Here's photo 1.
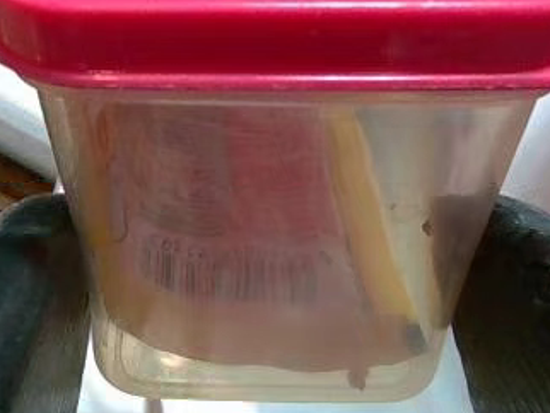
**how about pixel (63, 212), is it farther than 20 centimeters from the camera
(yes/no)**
no

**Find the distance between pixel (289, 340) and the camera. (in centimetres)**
9.8

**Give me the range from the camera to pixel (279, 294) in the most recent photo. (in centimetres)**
9.2

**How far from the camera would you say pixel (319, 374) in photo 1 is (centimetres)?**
10.3

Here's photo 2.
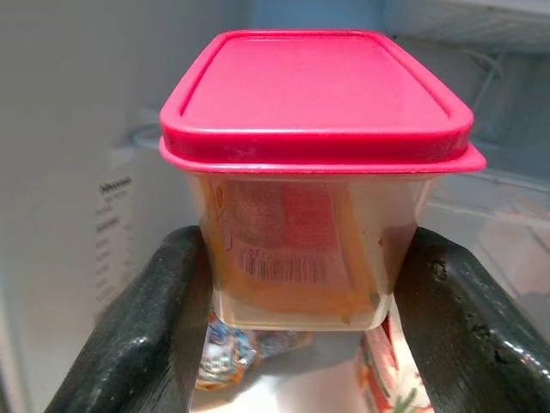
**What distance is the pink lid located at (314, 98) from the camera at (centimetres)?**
7.6

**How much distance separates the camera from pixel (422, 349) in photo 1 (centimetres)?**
9.8

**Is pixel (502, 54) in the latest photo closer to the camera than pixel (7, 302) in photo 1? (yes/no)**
no

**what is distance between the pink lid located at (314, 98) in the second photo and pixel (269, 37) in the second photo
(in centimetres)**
5.5

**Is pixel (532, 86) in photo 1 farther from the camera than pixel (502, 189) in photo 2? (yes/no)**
no

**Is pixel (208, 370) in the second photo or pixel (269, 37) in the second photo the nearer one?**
pixel (269, 37) in the second photo

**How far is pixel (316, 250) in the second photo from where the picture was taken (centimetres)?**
8.5

